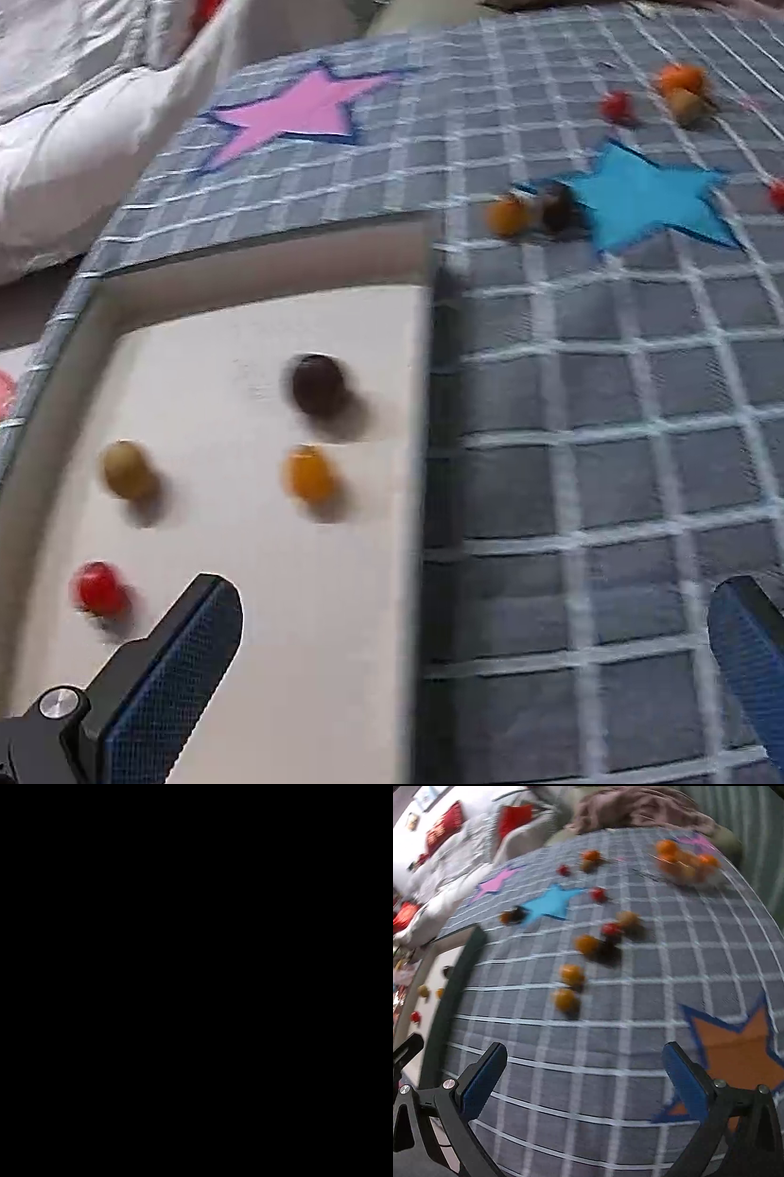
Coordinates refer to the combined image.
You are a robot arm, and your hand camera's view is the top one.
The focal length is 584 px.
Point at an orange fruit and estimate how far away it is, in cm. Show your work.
Location: (309, 475)
Opposite edges: (311, 445), (311, 505)
Apparent size = 505 − 445 = 60 px
Real size ≈ 2.2 cm
Depth = focal length × real size ÷ apparent size = 584 × 2.2 ÷ 60 = 21.4 cm
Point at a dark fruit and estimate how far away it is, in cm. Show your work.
Location: (317, 383)
Opposite edges: (309, 353), (327, 421)
Apparent size = √((327 − 309)² + (421 − 353)²) = 70 px
Real size ≈ 2.9 cm
Depth = focal length × real size ÷ apparent size = 584 × 2.9 ÷ 70 = 24.2 cm
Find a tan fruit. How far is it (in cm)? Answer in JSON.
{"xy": [127, 470], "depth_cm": 21.6}
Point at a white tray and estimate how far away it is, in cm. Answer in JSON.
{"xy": [242, 713], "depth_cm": 17.3}
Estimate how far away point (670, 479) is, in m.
0.209
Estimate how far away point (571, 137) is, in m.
0.361
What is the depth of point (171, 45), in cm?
89.0
